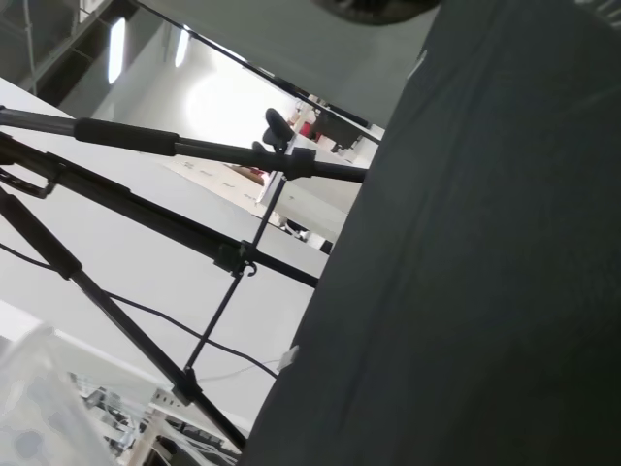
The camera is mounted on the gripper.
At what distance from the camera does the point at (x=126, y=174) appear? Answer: About 220.1 centimetres
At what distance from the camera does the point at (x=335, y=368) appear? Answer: About 40.2 centimetres
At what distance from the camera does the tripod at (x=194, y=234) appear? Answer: About 81.7 centimetres
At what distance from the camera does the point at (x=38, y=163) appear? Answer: About 78.6 centimetres
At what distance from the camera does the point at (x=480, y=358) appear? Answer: About 23.0 centimetres
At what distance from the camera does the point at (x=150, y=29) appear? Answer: About 632.1 centimetres
